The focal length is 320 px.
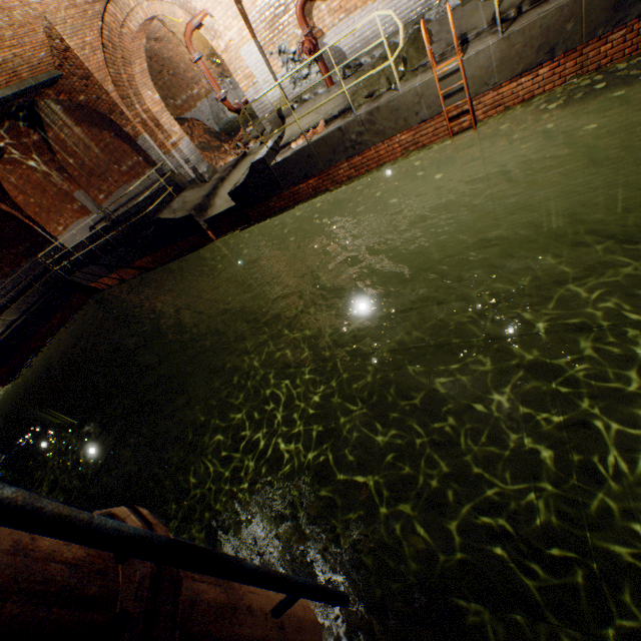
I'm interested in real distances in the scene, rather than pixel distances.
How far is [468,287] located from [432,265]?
1175 mm

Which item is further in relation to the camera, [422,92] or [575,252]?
[575,252]

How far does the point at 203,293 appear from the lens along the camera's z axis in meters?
13.1

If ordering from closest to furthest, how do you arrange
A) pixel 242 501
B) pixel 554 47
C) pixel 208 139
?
pixel 554 47
pixel 242 501
pixel 208 139

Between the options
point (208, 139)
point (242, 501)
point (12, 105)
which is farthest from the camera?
point (208, 139)

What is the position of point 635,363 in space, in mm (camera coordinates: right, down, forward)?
(5889, 796, 5992)

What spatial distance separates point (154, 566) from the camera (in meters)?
1.45

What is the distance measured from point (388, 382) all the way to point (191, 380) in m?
8.78

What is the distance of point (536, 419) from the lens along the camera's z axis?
612 centimetres

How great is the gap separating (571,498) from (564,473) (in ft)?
1.26

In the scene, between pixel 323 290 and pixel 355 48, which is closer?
pixel 355 48

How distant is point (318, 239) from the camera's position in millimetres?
9609

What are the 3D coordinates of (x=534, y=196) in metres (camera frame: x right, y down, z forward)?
(4.83, -2.79, 7.23)

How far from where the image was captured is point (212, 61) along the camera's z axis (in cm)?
1381

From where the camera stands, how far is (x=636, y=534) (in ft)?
15.1

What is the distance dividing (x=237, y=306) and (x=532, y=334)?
10.2 metres

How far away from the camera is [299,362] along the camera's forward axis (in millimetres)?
10656

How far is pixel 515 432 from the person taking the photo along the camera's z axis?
6250 millimetres

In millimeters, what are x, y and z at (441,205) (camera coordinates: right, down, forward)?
(2980, -2832, 7914)

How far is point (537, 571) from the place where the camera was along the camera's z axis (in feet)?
15.9

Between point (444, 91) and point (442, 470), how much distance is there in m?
7.39

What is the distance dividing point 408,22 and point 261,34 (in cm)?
356

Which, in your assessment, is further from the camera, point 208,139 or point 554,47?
point 208,139
